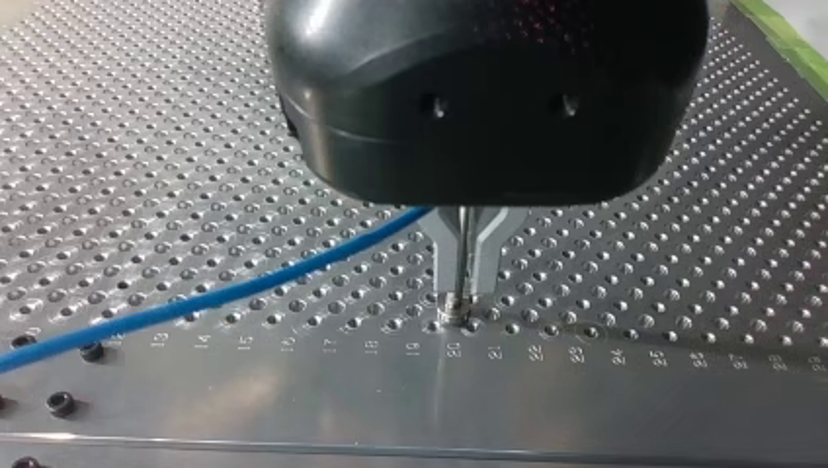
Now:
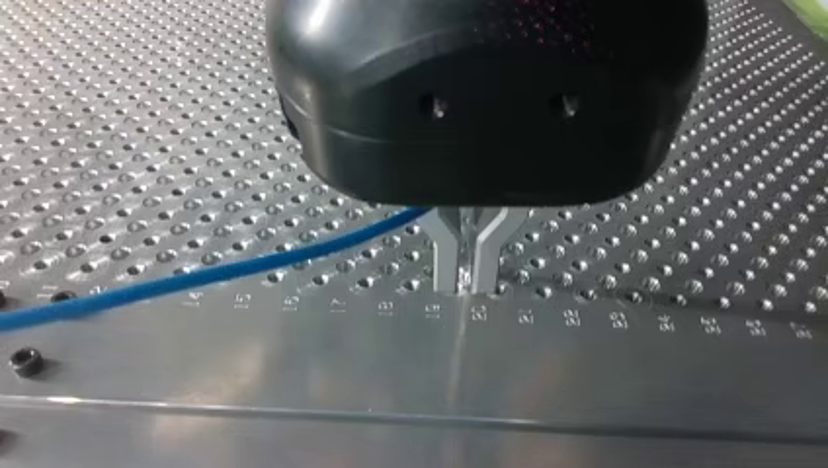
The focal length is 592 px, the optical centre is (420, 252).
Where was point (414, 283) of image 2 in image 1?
[398, 322]
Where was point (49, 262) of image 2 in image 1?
[75, 309]
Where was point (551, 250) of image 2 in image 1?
[521, 287]
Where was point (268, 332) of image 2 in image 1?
[268, 371]
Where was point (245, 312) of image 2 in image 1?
[248, 353]
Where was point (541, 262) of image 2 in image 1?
[511, 299]
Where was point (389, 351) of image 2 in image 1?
[374, 387]
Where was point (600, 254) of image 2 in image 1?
[564, 291]
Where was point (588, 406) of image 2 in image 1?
[546, 434]
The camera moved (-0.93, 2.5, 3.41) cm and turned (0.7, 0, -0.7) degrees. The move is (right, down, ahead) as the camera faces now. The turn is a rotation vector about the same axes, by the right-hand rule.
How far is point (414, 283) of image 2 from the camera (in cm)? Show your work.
In image 1: (398, 322)
Lens distortion: small
Without the rotation = (398, 322) rotated by (-0.7, 0, 0.7) degrees = (397, 329)
Disparity in y = 329 − 283 = 46 px
Pixels from centre = 329 − 252 = 77 px
Depth = (focal length × move down − pixels from centre × move ahead) ÷ disparity = (592 × 2.5 − 77 × 3.41) ÷ 46 = (1480 − 262.57) ÷ 46 = 1217.43 ÷ 46 = 26.5 cm
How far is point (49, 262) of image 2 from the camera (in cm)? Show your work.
In image 1: (75, 309)
Lens distortion: small
Without the rotation = (75, 309) rotated by (-0.7, 0, 0.7) degrees = (74, 312)
Disparity in y = 312 − 262 = 50 px
Pixels from centre = 312 − 252 = 60 px
Depth = (focal length × move down − pixels from centre × move ahead) ÷ disparity = (592 × 2.5 − 60 × 3.41) ÷ 50 = (1480 − 204.6) ÷ 50 = 1275.4 ÷ 50 = 25.5 cm
